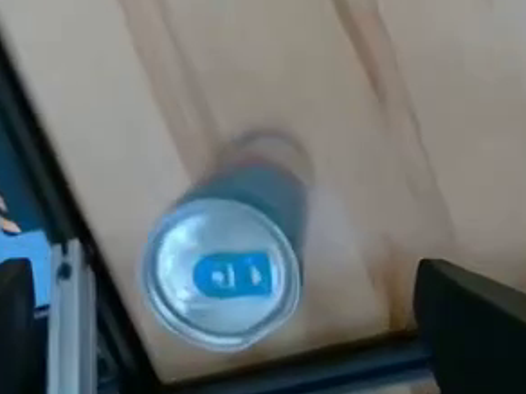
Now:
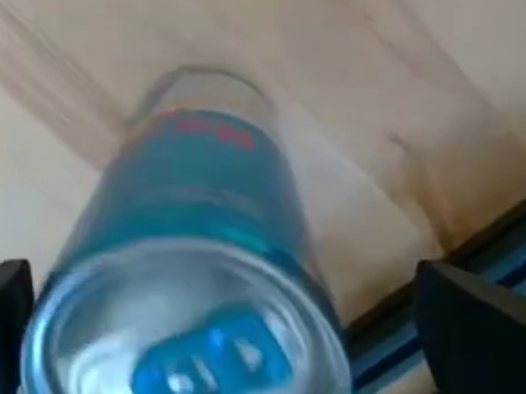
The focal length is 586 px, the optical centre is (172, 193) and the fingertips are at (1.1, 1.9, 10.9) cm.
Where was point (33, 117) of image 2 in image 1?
[162, 119]
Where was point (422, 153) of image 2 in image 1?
[401, 254]
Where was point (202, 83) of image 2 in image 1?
[279, 146]
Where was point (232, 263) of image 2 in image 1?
[268, 230]
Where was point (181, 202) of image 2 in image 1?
[255, 194]
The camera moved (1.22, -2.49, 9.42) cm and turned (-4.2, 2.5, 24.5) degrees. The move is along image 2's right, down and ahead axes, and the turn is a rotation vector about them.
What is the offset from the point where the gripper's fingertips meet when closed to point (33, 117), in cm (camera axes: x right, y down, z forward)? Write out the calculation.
Same point in image 1: (162, 119)
Lens distortion: small
Without the rotation = (162, 119) rotated by (4.2, -2.5, -24.5) degrees = (98, 92)
Disparity in x = 98 − 33 = 65 px
Pixels from centre = 98 − 172 = -74 px
Depth = (focal length × move right − pixels from centre × move ahead) ÷ disparity = (586 × 1.22 − (-74) × 9.42) ÷ 65 = (714.92 − (-697.08)) ÷ 65 = 1412 ÷ 65 = 21.7 cm
Right of the camera = (x − centre x) × depth ÷ focal length = (33 − 172) × 21.7 ÷ 586 = -5.1 cm
Down from the camera = (y − centre y) × depth ÷ focal length = (117 − 193) × 21.7 ÷ 586 = -2.8 cm
Offset = (right, down, depth) − fingertips = (-5.1, -2.8, 21.7) − (1.1, 1.9, 10.9) = (-6.2, -4.7, 10.8) cm
Is that point where the fingertips would close? no
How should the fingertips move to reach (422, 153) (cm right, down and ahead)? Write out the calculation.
Same point in image 1: (401, 254)
Lens distortion: small
Without the rotation = (401, 254) rotated by (4.2, -2.5, -24.5) degrees = (369, 118)
Disparity in x = 369 − 422 = -53 px
Pixels from centre = 369 − 172 = 197 px
Depth = (focal length × move right − pixels from centre × move ahead) ÷ disparity = (586 × 1.22 − 197 × 9.42) ÷ (-53) = (714.92 − 1855.74) ÷ (-53) = -1140.82 ÷ (-53) = 21.5 cm
Right of the camera = (x − centre x) × depth ÷ focal length = (422 − 172) × 21.5 ÷ 586 = 9.2 cm
Down from the camera = (y − centre y) × depth ÷ focal length = (153 − 193) × 21.5 ÷ 586 = -1.5 cm
Offset = (right, down, depth) − fingertips = (9.2, -1.5, 21.5) − (1.1, 1.9, 10.9) = (8.1, -3.4, 10.6) cm
Is that point where the fingertips would close? no
